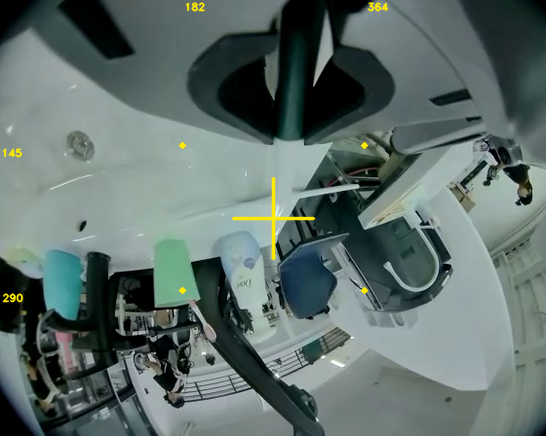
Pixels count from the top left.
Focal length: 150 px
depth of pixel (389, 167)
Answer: about 15.8 in
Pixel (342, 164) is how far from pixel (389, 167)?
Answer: about 22.9 in
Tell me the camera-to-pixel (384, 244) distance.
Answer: about 29.1 in
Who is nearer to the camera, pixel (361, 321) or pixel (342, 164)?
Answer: pixel (342, 164)
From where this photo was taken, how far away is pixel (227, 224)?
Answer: about 8.6 in
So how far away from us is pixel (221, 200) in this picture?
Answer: about 6.9 in
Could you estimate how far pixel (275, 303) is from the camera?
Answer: about 188.8 in
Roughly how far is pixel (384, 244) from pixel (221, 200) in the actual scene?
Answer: about 37.1 in
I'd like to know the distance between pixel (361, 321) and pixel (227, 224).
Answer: about 138.9 in
